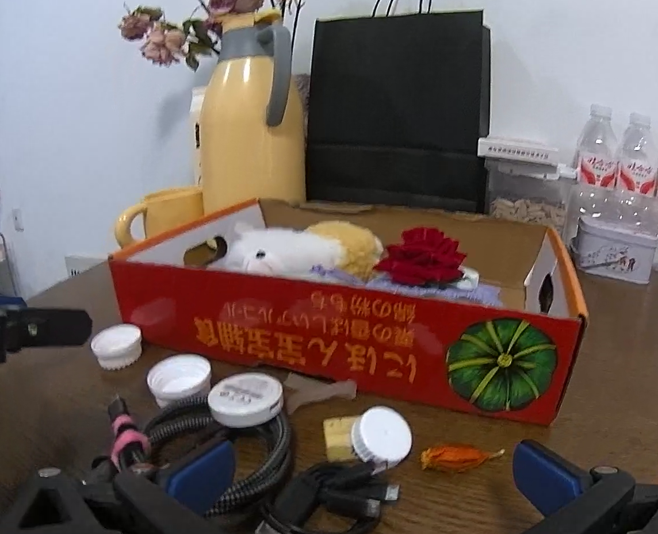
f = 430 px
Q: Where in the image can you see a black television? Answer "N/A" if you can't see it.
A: N/A
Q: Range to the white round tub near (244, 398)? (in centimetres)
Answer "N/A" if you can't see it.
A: 21.1 cm
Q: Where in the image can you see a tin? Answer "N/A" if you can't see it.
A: (614, 256)
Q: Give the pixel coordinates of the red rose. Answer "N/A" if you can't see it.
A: (423, 256)
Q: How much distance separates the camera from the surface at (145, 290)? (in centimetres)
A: 29.5 cm
